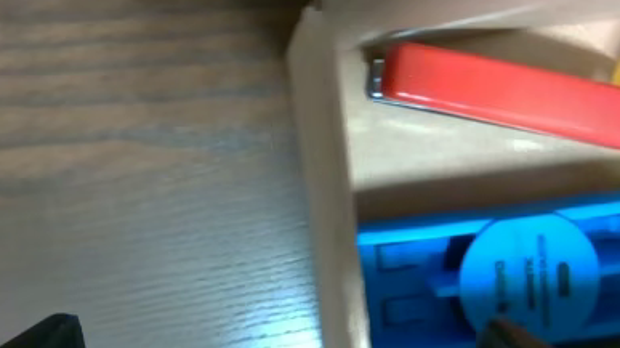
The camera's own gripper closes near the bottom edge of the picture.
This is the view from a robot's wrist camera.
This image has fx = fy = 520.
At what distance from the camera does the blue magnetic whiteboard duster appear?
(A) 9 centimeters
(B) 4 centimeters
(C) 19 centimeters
(C)
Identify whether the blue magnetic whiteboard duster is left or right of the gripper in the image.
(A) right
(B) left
(A)
